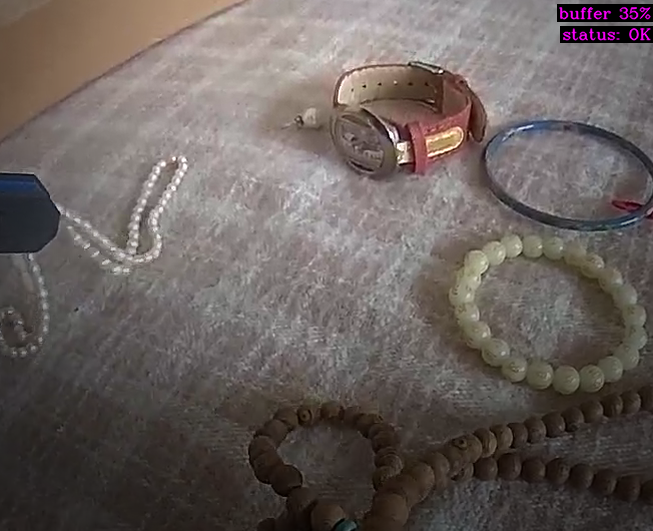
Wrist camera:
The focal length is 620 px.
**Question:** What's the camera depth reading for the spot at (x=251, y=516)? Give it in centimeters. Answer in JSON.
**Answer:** {"answer_cm": 14.8}

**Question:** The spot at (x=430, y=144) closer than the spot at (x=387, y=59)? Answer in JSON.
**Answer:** {"answer": true}

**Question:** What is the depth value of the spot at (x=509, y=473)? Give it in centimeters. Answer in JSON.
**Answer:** {"answer_cm": 14.4}

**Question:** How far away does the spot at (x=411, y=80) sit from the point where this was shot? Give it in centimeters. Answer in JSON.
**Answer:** {"answer_cm": 26.1}

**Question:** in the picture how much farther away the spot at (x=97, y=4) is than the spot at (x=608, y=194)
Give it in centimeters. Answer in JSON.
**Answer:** {"answer_cm": 9.3}

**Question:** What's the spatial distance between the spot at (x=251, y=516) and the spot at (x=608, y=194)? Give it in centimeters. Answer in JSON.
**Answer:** {"answer_cm": 16.7}

